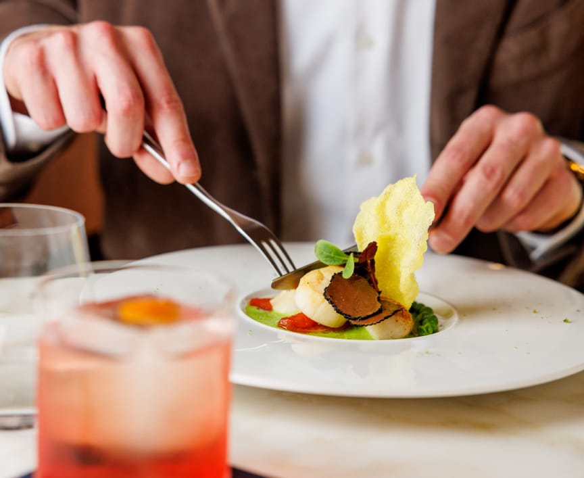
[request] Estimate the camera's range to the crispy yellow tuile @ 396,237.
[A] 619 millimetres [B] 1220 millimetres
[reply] A
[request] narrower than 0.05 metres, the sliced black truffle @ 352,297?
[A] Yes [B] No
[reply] A
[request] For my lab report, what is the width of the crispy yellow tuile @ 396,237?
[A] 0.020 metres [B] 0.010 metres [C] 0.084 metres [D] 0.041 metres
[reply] D
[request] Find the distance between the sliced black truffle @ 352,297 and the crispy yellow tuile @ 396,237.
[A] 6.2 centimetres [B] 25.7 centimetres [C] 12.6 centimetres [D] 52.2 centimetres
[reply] A
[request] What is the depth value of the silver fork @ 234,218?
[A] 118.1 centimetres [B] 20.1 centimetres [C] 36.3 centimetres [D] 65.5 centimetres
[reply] D
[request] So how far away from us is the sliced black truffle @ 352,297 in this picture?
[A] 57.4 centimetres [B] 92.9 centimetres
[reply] A
